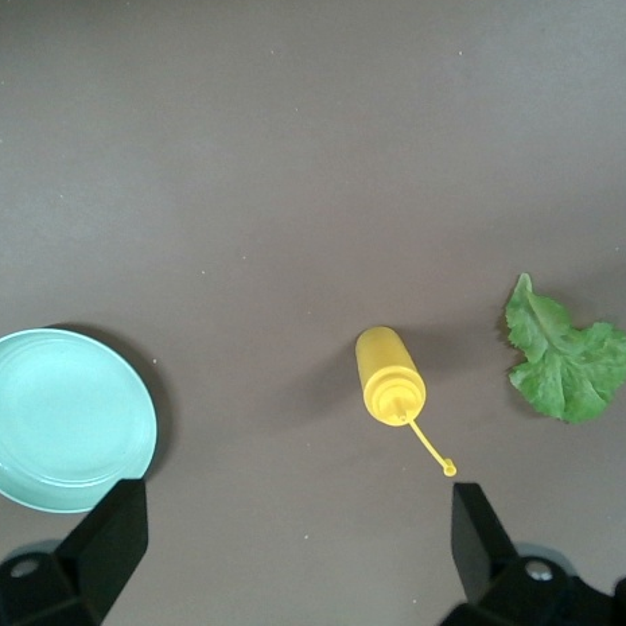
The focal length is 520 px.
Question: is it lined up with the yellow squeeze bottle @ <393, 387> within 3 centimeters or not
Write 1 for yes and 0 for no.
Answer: 0

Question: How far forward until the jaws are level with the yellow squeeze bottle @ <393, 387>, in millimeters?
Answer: 221 millimeters

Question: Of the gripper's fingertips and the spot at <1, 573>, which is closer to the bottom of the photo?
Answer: the spot at <1, 573>

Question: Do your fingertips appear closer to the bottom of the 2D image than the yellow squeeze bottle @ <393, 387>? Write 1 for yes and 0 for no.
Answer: 1

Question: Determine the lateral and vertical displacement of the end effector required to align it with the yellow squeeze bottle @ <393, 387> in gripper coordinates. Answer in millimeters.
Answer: 54 millimeters right and 27 millimeters down

